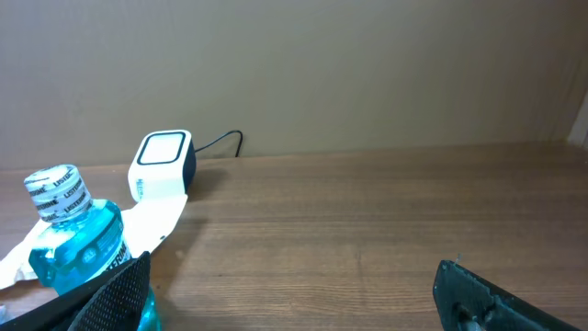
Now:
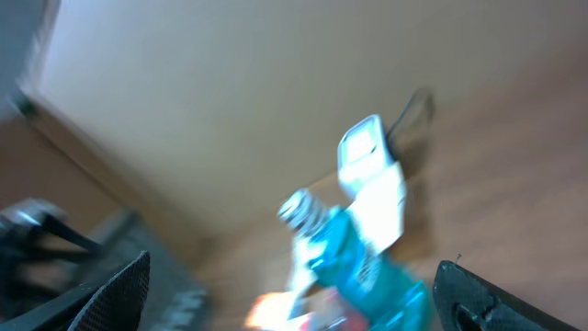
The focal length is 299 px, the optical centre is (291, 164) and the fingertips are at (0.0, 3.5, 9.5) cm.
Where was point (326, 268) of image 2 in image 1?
[57, 263]
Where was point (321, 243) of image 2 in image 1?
[63, 233]
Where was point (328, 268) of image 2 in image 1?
[59, 265]
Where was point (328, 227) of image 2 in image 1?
[83, 218]
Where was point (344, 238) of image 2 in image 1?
[97, 236]
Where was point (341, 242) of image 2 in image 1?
[93, 238]
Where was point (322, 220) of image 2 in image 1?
[81, 207]
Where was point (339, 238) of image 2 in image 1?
[93, 234]
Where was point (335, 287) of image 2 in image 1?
[54, 291]
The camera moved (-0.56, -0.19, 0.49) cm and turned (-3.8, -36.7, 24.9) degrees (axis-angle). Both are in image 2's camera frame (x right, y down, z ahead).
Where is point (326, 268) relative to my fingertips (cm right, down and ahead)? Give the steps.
In image 1: (57, 263)
Lens distortion: small
Corrected for the turn = (57, 263) rotated by (3.8, 36.7, -24.9) degrees = (325, 260)
Parallax in y = 260 - 268 = -8 px, too small to triangulate
Depth by eye ~ 24.0 cm
Right of the camera = (x - centre x) * depth / focal length = (326 - 291) * 24.0 / 299 = 2.8 cm
Down from the camera = (y - centre y) * depth / focal length = (268 - 164) * 24.0 / 299 = 8.3 cm
From the fingertips = (right, down, depth) - fingertips = (2.8, 8.3, 24.0) - (0.0, 3.5, 9.5) = (2.8, 4.8, 14.5) cm
Would closing now pinch that exact spot? no
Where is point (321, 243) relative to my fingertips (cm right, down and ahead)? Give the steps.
In image 1: (63, 233)
Lens distortion: small
Corrected for the turn = (63, 233) rotated by (3.8, 36.7, -24.9) degrees = (319, 237)
Parallax in y = 237 - 243 = -6 px, too small to triangulate
Depth by eye ~ 24.9 cm
Right of the camera = (x - centre x) * depth / focal length = (321 - 291) * 24.9 / 299 = 2.5 cm
Down from the camera = (y - centre y) * depth / focal length = (243 - 164) * 24.9 / 299 = 6.6 cm
From the fingertips = (right, down, depth) - fingertips = (2.5, 6.6, 24.9) - (0.0, 3.5, 9.5) = (2.5, 3.1, 15.4) cm
Would closing now pinch that exact spot? no
